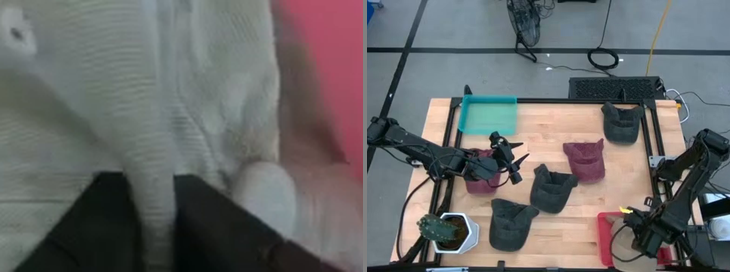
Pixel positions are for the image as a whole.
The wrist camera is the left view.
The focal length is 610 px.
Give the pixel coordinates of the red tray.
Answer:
[362,99]

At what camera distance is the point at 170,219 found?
3.55 inches

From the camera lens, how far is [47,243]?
0.244 ft

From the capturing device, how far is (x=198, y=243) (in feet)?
0.267

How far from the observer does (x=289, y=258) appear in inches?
2.95
